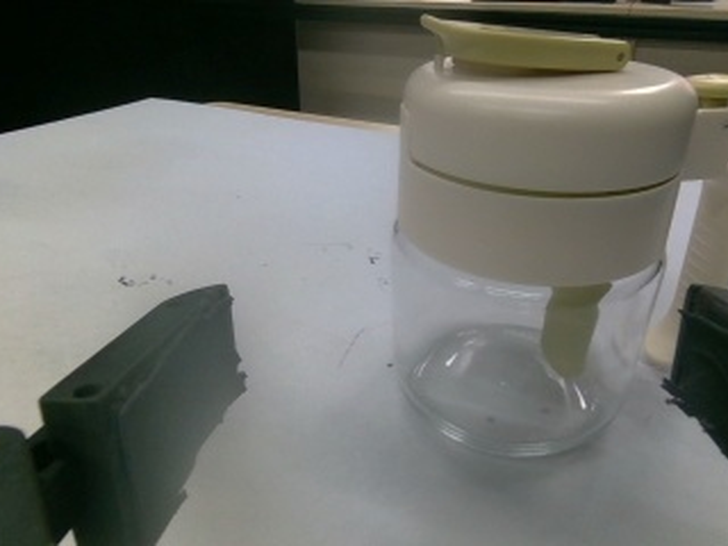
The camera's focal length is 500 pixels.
Is it the small olive-yellow knob or the lid at [538, 117] that's farther from the camera?

The small olive-yellow knob.

If I drew a straight line from the lid at [538, 117] to the small olive-yellow knob at [720, 87], how long would it be?

67 millimetres.

I'd like the real length of the lid at [538, 117], please.

70 millimetres.

